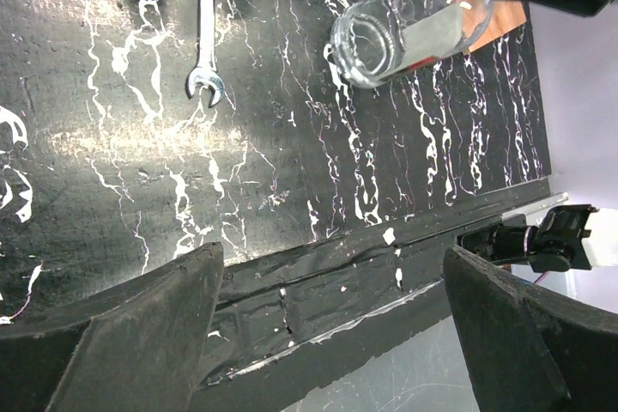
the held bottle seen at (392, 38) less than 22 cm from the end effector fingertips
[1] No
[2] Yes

1

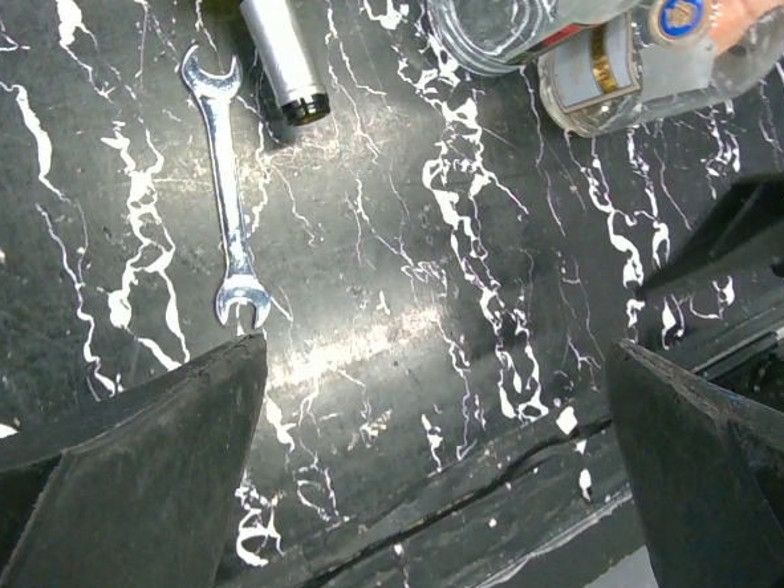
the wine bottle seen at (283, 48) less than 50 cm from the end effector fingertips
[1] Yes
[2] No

1

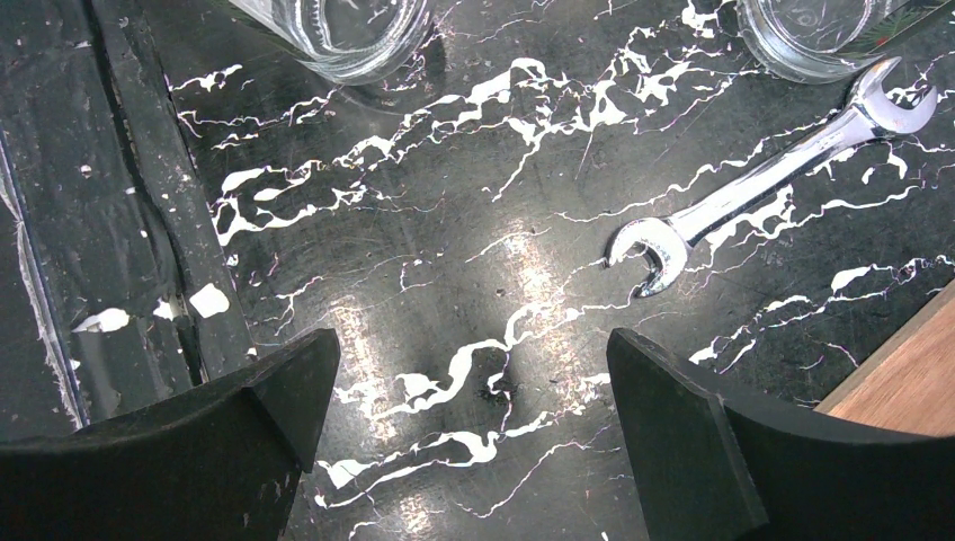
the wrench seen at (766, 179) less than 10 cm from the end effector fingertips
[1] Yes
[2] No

2

